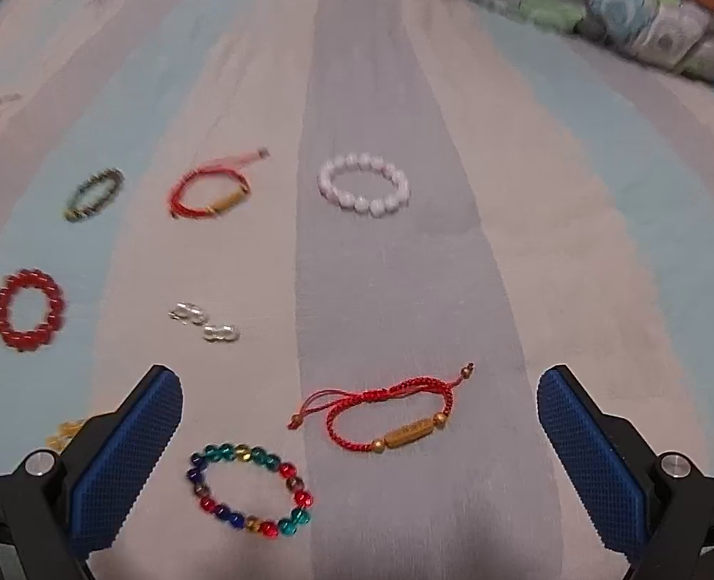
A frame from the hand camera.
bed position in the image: <603, 228>
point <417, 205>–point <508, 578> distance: 28.2 cm.
